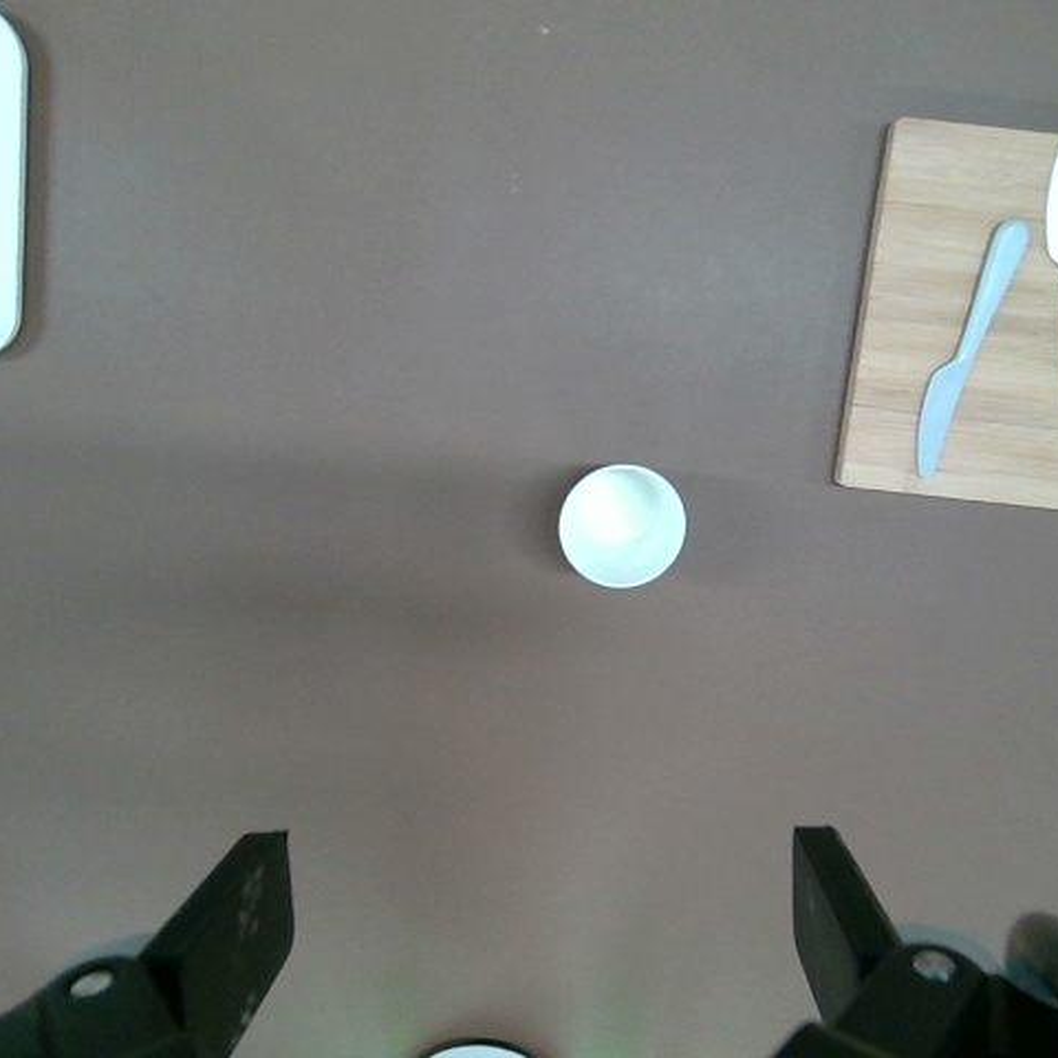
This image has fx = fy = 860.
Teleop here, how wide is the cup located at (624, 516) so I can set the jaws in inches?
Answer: 3.0
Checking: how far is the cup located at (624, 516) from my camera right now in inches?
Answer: 20.9
